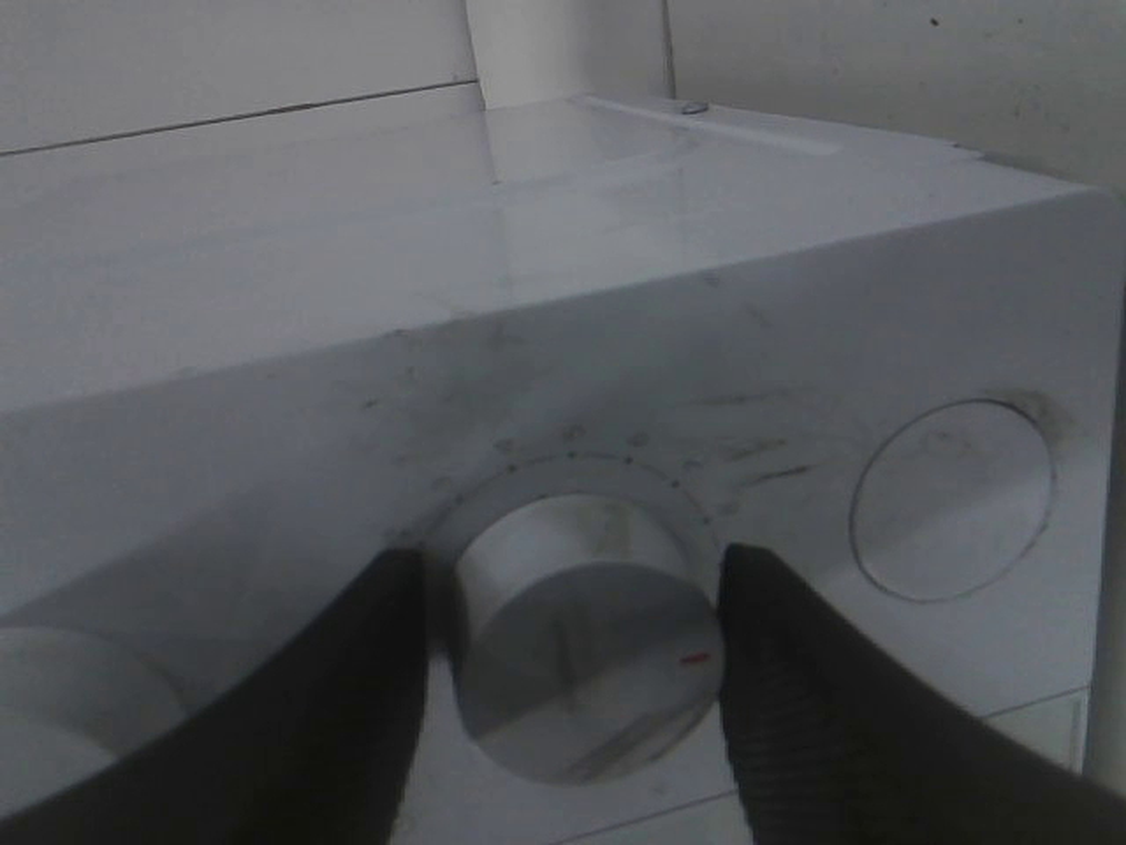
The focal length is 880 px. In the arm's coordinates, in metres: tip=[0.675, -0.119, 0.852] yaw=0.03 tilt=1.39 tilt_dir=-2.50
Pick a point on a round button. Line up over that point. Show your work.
Round button: at (950, 504)
Going straight down, the gripper lands at: (564, 616)
Error right in the picture ≈ -0.007 m (as if seen from straight overhead; perspective puts the point's pixel right of the landing spot)
Error up in the picture ≈ -0.007 m (as if seen from straight overhead; perspective puts the point's pixel above the landing spot)
Picture right, in the arm's axes = (cos(yaw), sin(yaw)) = (cos(0.03), sin(0.03)) = (1.000, 0.030)
Picture up, in the arm's axes = (-sin(yaw), cos(yaw)) = (-0.030, 1.000)
Move = error right * picture right + error up * picture up = -0.007 * (1.000, 0.030) + (-0.007) * (-0.030, 1.000) = (-0.007, -0.007) m
New position = tip + move = (0.675, -0.119) + (-0.007, -0.007) = (0.668, -0.126) m
Distance to move = sqrt((-0.007)^2 + (-0.007)^2) = 0.010 m
Lined up to begin with (within 0.02 m)? 0.010 < 0.02, so yes
